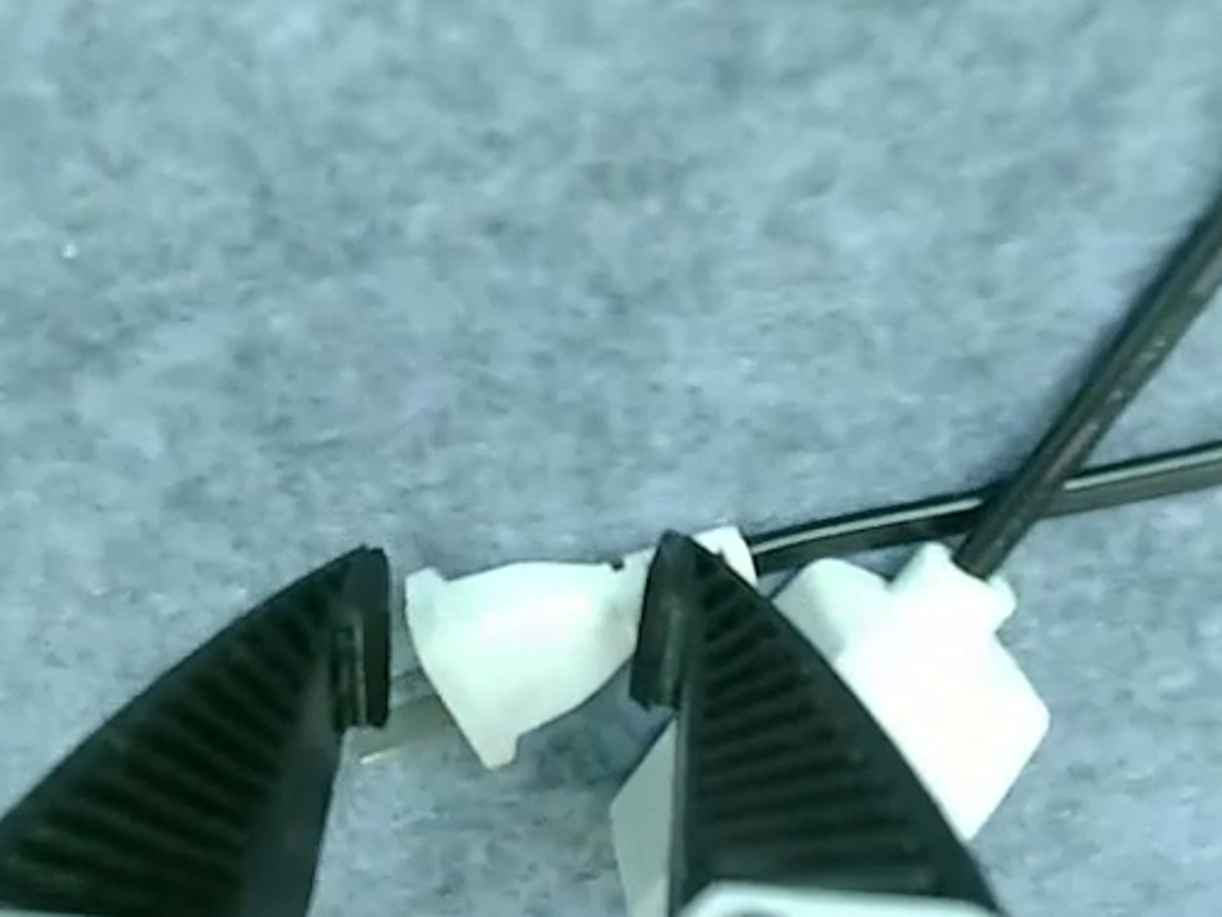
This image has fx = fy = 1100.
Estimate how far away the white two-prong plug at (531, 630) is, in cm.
14.9
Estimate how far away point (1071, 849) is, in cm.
17.2
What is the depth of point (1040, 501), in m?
0.140
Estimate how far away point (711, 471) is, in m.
0.147
